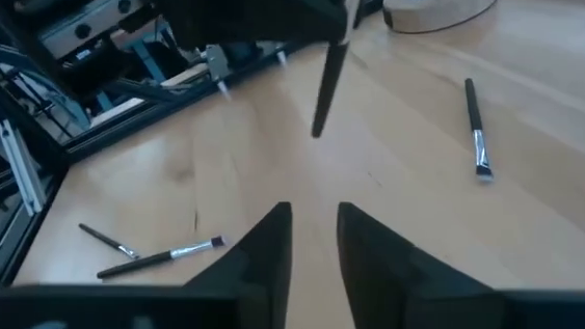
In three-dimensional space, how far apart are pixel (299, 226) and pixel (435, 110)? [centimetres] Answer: 17.4
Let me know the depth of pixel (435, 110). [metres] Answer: 0.328
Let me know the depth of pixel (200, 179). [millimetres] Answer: 383
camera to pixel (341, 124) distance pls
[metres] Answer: 0.367
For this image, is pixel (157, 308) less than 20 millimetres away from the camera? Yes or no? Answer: No
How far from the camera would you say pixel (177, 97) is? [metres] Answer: 0.551
